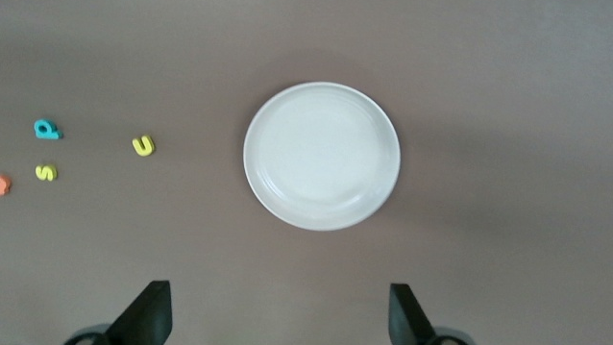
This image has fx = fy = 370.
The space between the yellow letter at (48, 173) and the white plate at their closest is 27.7 cm.
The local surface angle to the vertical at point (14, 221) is 90°.
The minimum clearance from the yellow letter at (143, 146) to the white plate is 12.8 cm.
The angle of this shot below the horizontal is 68°.
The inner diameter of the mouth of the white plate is 19.2 cm.
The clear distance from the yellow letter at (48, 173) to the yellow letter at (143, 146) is 12.8 cm.
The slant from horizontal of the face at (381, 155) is 23°.
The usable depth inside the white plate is 1.8 cm.
